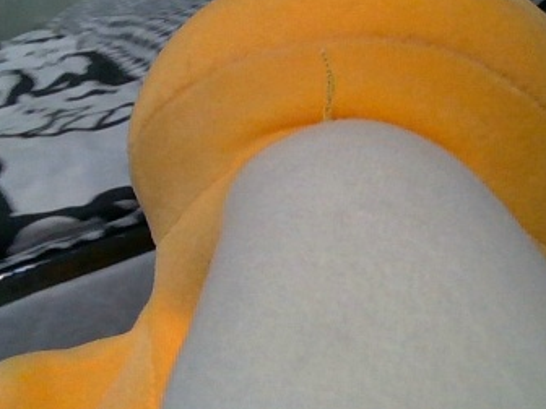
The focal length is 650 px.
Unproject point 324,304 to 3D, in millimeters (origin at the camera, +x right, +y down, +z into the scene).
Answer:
(6, 12, 78)

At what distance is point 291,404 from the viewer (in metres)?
0.07

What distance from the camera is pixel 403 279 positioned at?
0.08 metres

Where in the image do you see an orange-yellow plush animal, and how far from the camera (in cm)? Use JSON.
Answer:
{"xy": [366, 60], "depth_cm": 10.1}

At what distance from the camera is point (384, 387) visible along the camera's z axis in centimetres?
6.9

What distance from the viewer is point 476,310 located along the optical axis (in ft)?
0.25

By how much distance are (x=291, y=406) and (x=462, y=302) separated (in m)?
0.02

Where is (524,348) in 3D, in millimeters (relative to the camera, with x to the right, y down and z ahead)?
(29, 17, 74)

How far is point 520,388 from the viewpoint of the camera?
70 millimetres

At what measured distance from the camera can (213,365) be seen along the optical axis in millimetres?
80

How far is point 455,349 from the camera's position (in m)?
0.07

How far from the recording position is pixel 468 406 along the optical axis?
6.8 centimetres
